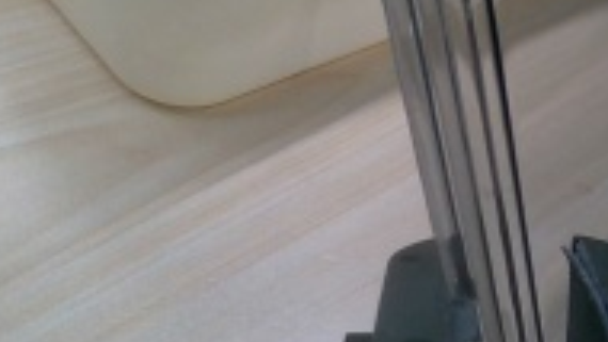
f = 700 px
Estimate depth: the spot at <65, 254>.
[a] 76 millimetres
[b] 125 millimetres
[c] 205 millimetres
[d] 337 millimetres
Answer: c
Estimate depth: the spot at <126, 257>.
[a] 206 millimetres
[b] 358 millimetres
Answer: a
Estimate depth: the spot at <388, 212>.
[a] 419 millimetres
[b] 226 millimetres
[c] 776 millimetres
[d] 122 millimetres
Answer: b
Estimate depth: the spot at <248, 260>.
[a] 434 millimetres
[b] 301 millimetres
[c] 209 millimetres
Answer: c
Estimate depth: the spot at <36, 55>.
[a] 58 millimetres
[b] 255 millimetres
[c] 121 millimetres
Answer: b
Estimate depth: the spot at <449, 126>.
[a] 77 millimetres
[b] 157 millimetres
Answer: a
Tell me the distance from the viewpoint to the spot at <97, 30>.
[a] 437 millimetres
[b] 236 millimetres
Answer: b
